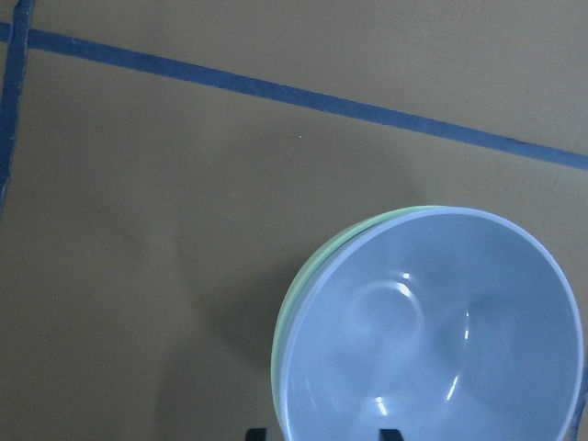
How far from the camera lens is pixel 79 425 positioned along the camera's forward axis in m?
0.24

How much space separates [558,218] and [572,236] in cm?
1.8

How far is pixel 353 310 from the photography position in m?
0.25

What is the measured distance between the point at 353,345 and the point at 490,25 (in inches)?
8.54

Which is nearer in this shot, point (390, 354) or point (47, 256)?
point (47, 256)

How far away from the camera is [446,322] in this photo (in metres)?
0.26

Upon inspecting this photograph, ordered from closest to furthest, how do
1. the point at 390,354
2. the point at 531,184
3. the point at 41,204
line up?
the point at 41,204 < the point at 390,354 < the point at 531,184

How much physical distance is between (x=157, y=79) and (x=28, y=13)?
2.77 inches

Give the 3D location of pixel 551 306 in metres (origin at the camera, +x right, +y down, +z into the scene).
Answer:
(0.135, 0.044, 0.223)

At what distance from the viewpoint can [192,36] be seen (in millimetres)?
234

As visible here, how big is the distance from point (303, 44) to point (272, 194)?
3.47 inches

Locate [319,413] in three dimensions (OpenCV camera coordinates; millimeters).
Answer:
(14, 104, 234)

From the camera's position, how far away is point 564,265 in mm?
295

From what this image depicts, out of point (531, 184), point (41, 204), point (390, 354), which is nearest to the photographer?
point (41, 204)

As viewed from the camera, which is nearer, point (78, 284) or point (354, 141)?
point (78, 284)

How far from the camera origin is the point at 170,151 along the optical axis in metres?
0.24

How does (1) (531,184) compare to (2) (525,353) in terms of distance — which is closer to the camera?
(2) (525,353)

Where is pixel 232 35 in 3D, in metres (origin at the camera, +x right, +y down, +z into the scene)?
(-0.034, -0.105, 0.238)

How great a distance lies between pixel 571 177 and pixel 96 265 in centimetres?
30.7

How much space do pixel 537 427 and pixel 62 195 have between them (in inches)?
11.10

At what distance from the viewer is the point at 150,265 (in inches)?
9.39

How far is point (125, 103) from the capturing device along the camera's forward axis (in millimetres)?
230

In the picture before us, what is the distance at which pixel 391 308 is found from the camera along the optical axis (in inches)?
9.94
